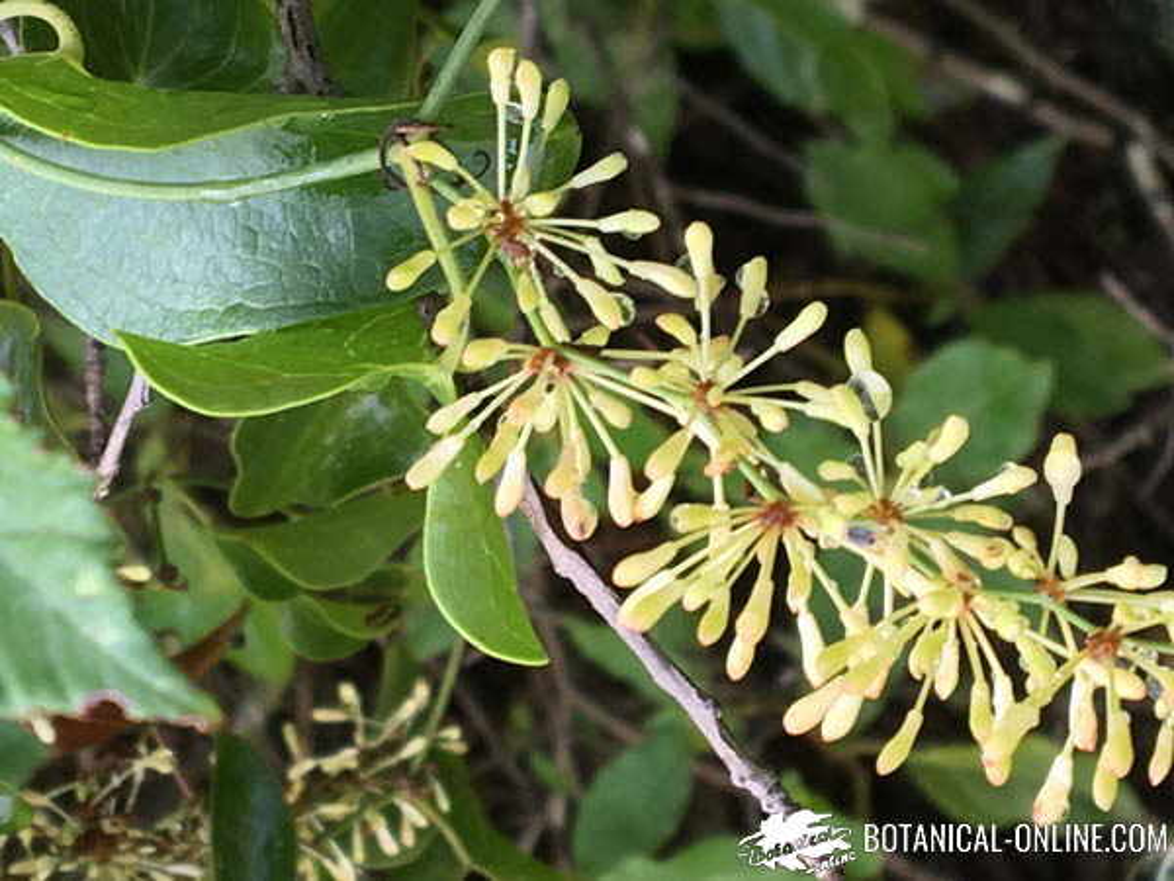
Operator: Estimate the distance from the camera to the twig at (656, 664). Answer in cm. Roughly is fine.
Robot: 17
